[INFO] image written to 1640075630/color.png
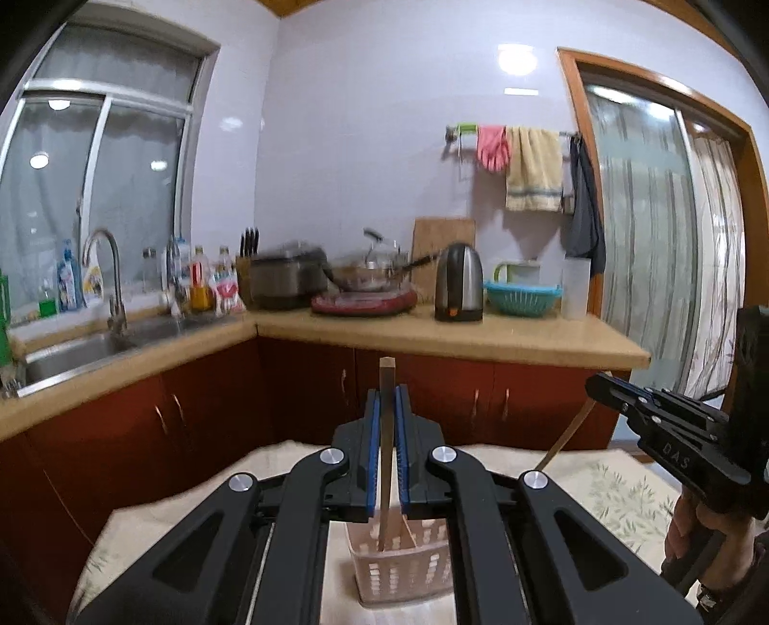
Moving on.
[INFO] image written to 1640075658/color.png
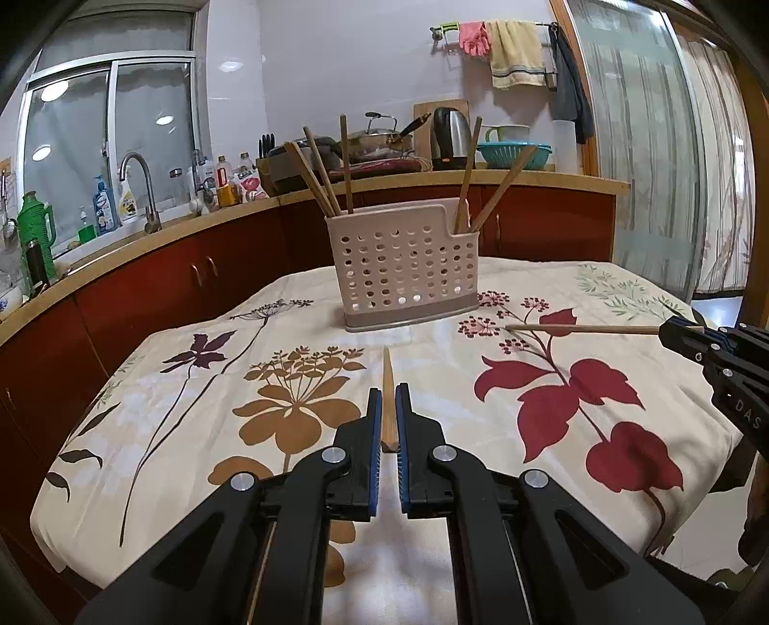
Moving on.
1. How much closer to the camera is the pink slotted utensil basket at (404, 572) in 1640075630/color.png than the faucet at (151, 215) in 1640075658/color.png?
65.2 centimeters.
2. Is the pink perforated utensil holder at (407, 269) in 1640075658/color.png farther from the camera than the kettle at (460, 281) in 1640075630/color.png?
No.
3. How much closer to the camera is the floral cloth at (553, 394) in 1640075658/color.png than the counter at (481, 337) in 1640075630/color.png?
46.6 centimeters.
